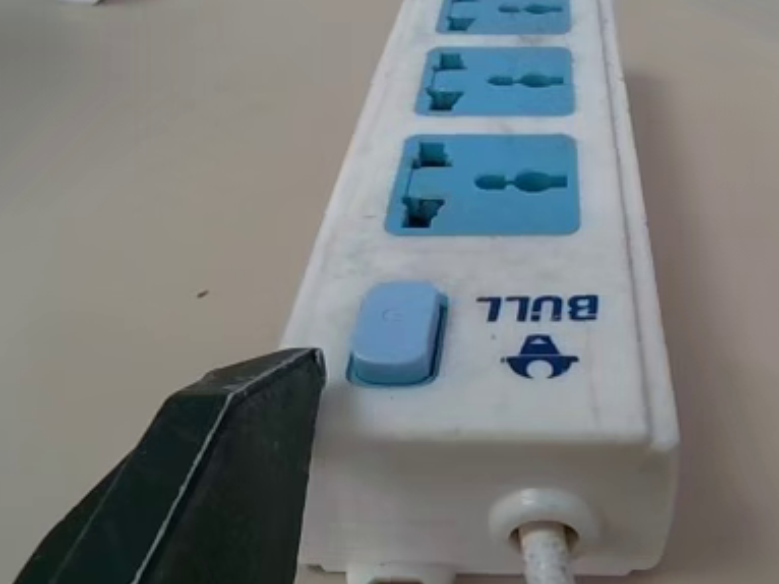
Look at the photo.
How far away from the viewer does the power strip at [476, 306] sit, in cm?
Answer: 11.7 centimetres
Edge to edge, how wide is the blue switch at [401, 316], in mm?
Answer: 11 millimetres
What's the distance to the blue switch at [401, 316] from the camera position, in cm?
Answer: 11.0 centimetres
